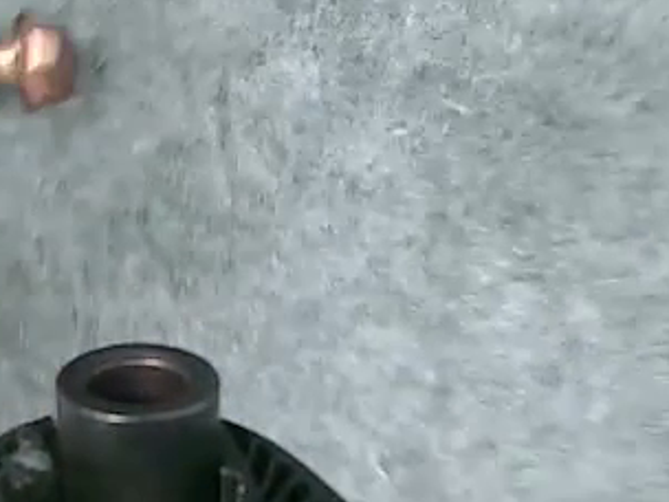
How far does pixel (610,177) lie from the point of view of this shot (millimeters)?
In this image, the depth of pixel (610,177) is roughly 225 millimeters.
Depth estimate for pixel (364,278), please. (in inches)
In camera coordinates, pixel (364,278) has a depth of 8.7 inches.
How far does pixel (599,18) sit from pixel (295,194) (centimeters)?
The Euclidean distance from pixel (295,194) to pixel (599,18) measures 7.1 centimeters.
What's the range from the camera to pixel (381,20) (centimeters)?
From where the picture was taken, pixel (381,20) is about 21.1 centimeters away.
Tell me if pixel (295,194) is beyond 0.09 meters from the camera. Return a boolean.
True
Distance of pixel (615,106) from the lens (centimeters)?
Pixel (615,106) is at a depth of 22.2 centimeters.
